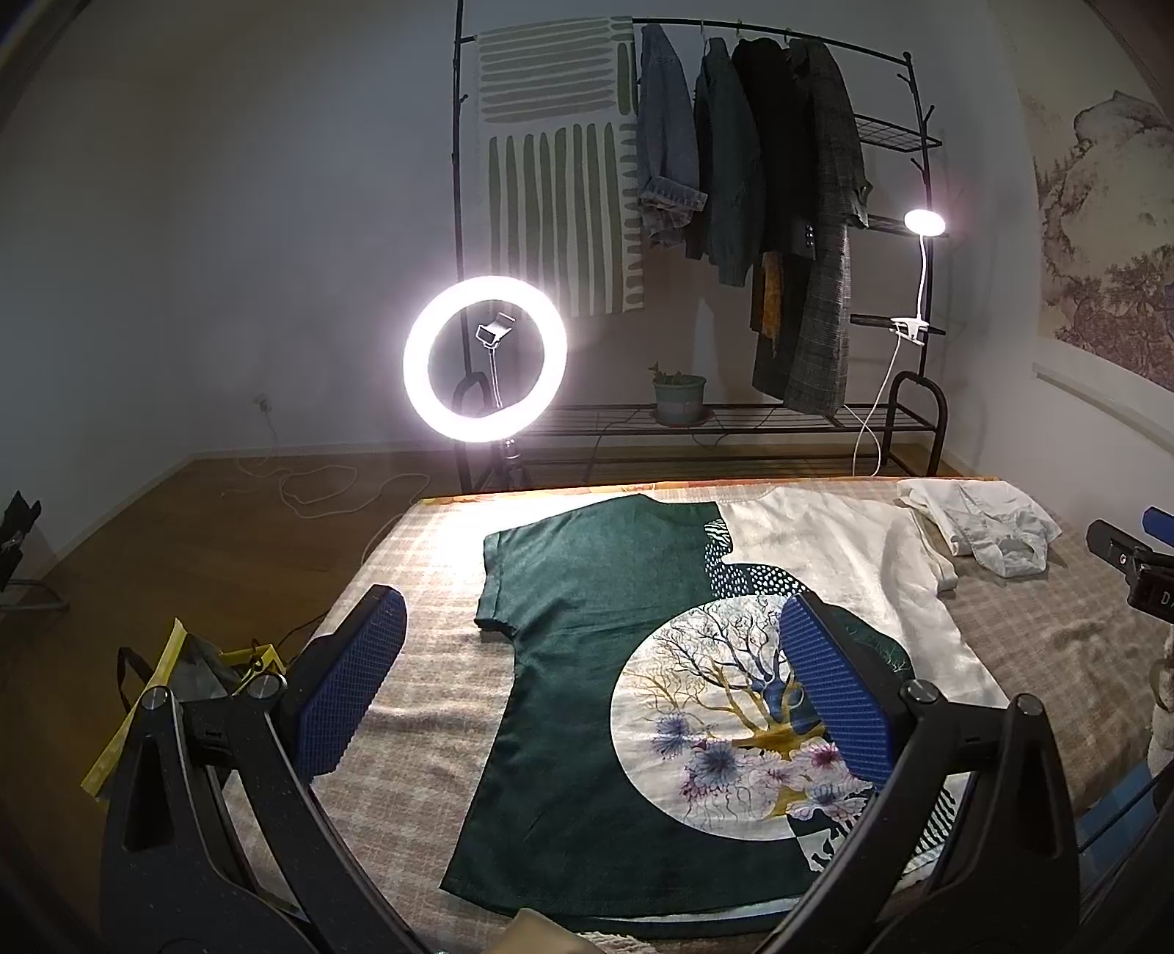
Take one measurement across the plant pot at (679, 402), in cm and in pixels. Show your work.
Actual size ≈ 13.2 cm
Opposite edges: (656, 400), (703, 400)
Size in pixels = 703 − 656 = 47 px
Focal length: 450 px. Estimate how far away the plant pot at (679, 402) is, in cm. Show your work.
Depth = focal length × actual size ÷ size in pixels = 450 × 13.2 ÷ 47 = 126.4 cm
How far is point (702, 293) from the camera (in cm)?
149.7
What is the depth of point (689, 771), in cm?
27.9
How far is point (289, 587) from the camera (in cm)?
98.6
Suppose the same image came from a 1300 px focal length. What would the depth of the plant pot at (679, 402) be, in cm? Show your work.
Depth = focal length × actual size ÷ size in pixels = 1300 × 13.2 ÷ 47 = 365.1 cm
